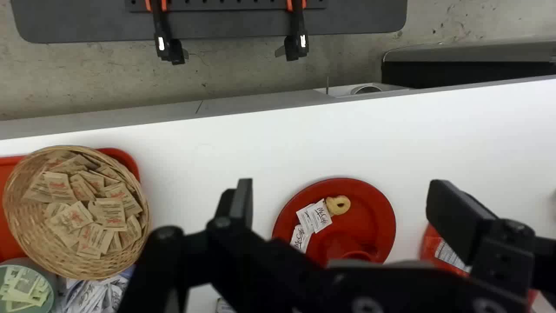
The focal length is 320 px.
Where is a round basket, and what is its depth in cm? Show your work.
Pixel: (41, 244)
Edges: (47, 269), (104, 154)
Span in the image = √((104 - 47)² + (269 - 154)²) = 128 px
Physical span ≈ 21.7 cm
Distance from the camera = focal length × physical span / span in the image = 320 × 21.7 / 128 = 54.2 cm
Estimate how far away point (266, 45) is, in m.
1.44
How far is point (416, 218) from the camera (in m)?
0.69
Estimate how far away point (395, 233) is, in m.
0.68
